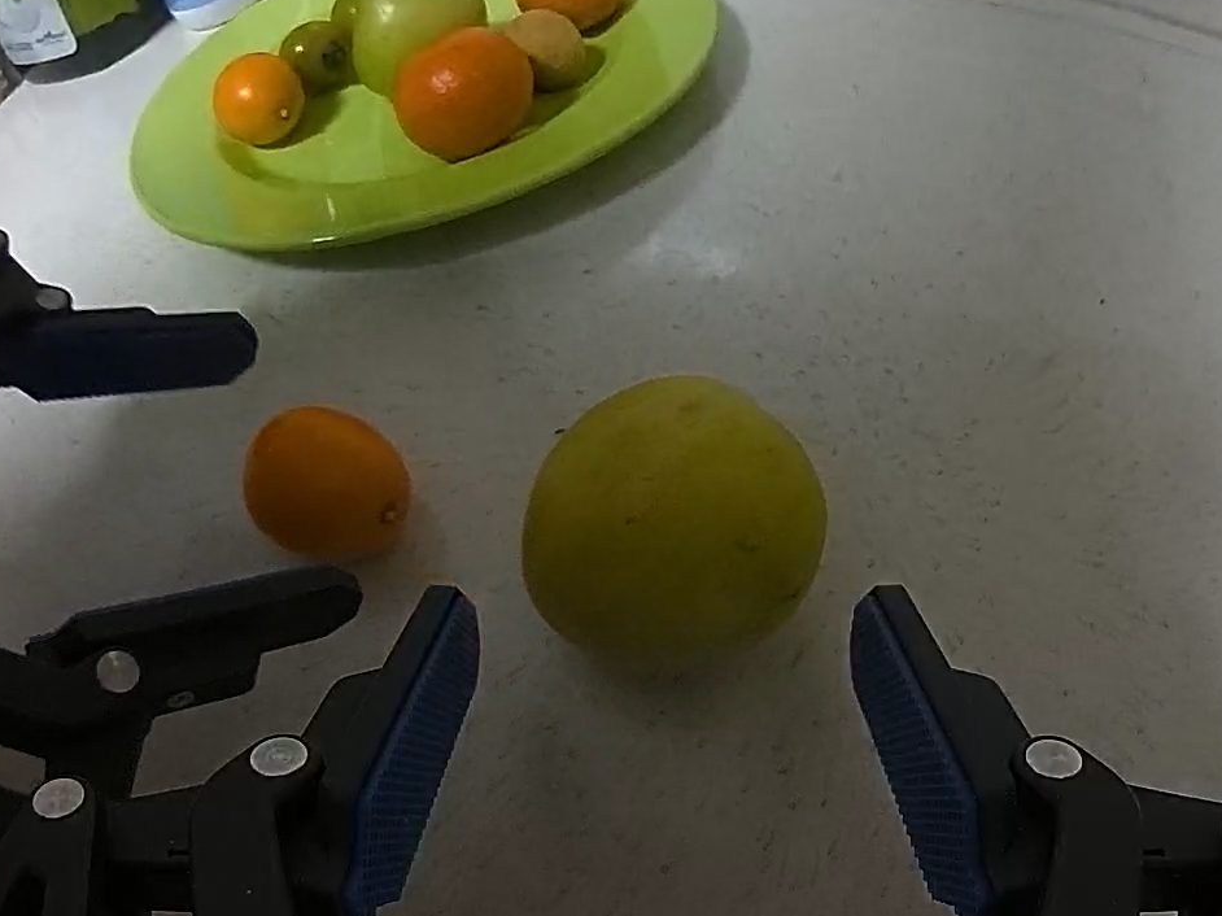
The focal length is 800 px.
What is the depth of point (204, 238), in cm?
20.2
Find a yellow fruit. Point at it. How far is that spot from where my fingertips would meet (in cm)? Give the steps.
Where the fingertips would meet: pixel (669, 606), depth ≈ 12.9 cm
Yellow fruit: pixel (672, 511), depth ≈ 11.7 cm
Forward = object depth - fingertip depth = 11.7 - 12.9 = -1.2 cm
Right of the fingertips ≈ 0.0 cm
Down from the fingertips ≈ -1.8 cm
Total distance = √(forward² + right² + down²) = √((-1.2)² + 0.0² + (-1.8)²) = 2.2 cm
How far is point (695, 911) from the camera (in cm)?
11.8
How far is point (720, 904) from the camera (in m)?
0.118
